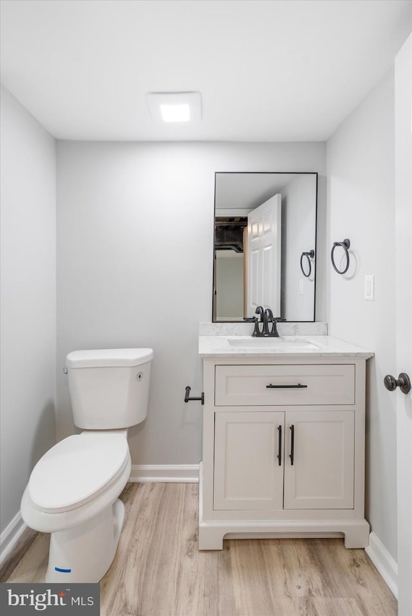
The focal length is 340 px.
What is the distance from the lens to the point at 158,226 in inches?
86.0

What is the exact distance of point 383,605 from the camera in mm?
1330

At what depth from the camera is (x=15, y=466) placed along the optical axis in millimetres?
1710

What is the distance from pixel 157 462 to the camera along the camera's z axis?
7.32 feet

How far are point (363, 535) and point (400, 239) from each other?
4.54 feet

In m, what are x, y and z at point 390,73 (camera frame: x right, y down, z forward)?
(0.79, -1.01, 1.48)

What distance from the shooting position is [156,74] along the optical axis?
153 centimetres

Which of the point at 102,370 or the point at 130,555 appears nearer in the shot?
the point at 130,555

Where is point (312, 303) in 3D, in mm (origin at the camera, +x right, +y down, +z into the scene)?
(687, -27, 2213)

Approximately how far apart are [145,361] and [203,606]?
1125 mm

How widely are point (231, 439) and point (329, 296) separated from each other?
1091mm

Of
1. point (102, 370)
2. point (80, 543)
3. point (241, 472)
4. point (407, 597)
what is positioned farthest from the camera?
point (102, 370)

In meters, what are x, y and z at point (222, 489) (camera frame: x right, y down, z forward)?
(0.08, 0.85, 1.61)

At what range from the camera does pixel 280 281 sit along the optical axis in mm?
2195

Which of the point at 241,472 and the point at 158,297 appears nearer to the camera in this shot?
the point at 241,472

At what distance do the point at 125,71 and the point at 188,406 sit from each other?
1.85m

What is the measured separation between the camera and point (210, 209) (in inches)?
86.2

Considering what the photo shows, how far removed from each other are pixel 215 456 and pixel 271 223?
140 centimetres

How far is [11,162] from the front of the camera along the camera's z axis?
167 centimetres

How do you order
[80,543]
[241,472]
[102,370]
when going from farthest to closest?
[102,370] > [241,472] > [80,543]

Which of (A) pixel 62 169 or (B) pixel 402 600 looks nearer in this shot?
(B) pixel 402 600

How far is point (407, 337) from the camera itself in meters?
1.12

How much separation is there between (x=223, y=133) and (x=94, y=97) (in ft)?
2.44
